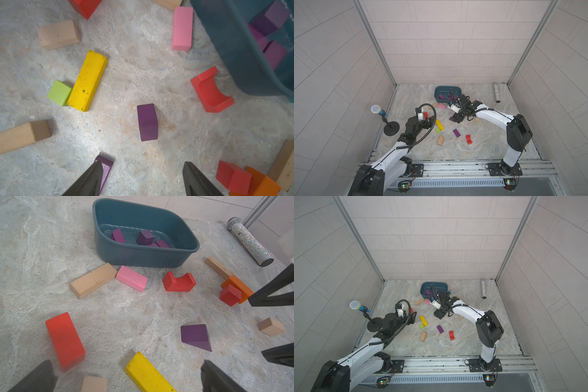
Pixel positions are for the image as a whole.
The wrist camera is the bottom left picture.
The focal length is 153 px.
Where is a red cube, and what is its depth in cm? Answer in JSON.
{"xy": [230, 294], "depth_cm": 35.0}
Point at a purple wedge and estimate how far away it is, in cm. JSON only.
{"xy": [196, 336], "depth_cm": 26.8}
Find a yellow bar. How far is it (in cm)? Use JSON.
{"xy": [153, 381], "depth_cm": 20.4}
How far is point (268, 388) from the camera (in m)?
0.264
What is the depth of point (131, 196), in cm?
52.0
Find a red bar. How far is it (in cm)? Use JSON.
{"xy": [65, 340], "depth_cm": 19.8}
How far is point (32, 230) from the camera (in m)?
0.329
